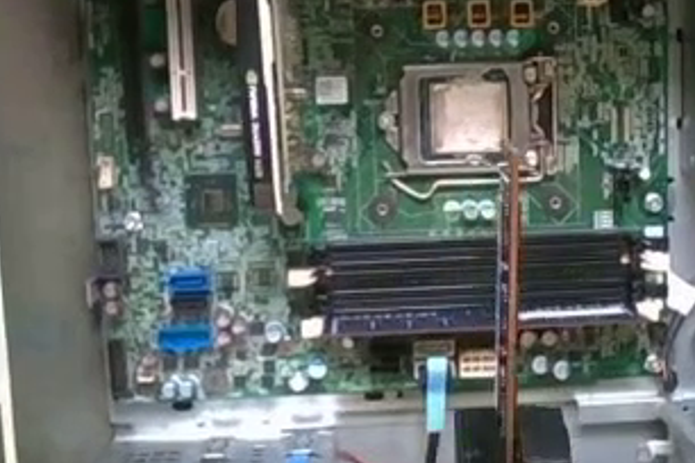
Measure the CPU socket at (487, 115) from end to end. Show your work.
Actual span ≈ 7.0 cm
Endpoints: (389, 115), (553, 115)
Span in pixels = 553 - 389 = 164 px
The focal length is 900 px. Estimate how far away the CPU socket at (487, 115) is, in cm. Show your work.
Depth = focal length * actual span / span in pixels = 900 * 7.0 / 164 = 38.4 cm
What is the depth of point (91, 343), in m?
0.369
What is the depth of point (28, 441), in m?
0.301
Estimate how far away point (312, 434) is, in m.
0.404
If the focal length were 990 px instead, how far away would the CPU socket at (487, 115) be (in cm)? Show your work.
Depth = focal length * actual span / span in pixels = 990 * 7.0 / 164 = 42.3 cm
